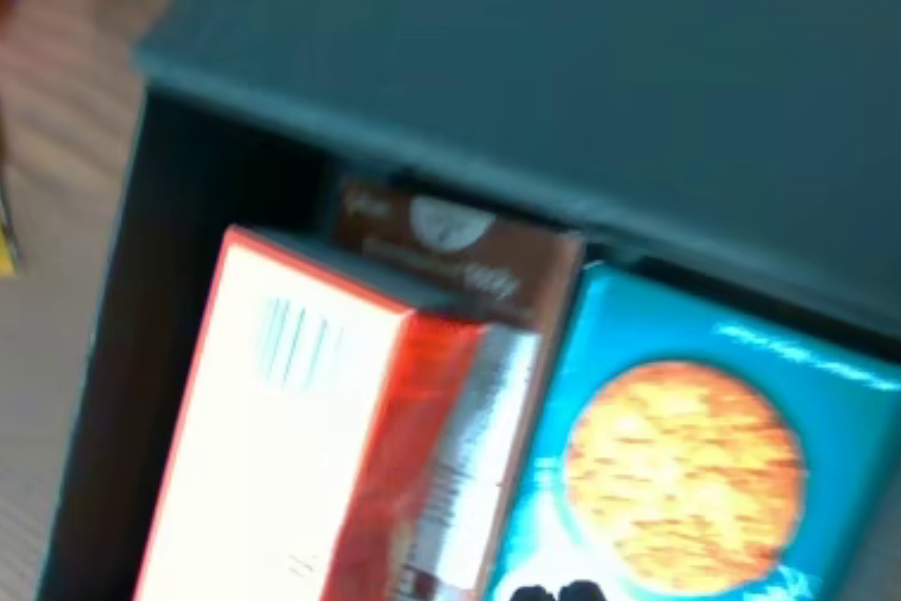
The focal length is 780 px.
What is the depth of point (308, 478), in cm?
18.5
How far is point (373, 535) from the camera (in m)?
0.197
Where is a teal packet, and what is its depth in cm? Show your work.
Location: (721, 425)
Edge pixels: (520, 486), (831, 586)
Size in the image = sqrt((831 - 520)^2 + (586 - 486)^2) = 327 px
True size: about 7.6 cm
Depth = focal length * true size / size in the image = 780 * 7.6 / 327 = 18.1 cm
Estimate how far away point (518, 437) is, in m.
0.214
